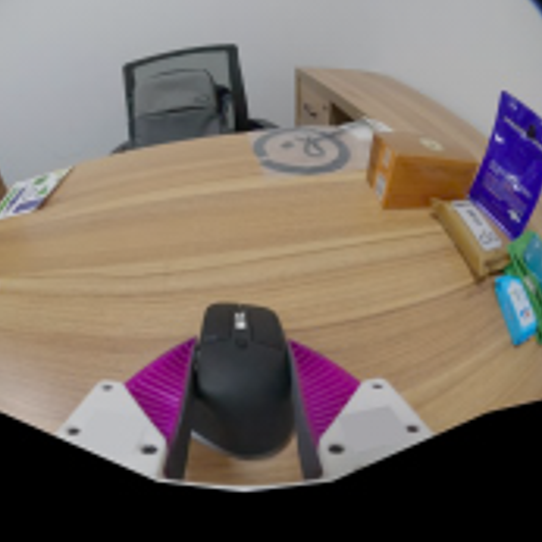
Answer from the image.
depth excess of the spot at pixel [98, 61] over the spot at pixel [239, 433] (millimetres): 809
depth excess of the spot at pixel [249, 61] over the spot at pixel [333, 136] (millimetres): 720
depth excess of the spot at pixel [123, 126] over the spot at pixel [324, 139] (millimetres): 858
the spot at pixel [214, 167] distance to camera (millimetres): 381
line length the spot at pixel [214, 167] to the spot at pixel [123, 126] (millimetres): 1390
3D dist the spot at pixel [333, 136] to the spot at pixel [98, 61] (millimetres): 1467
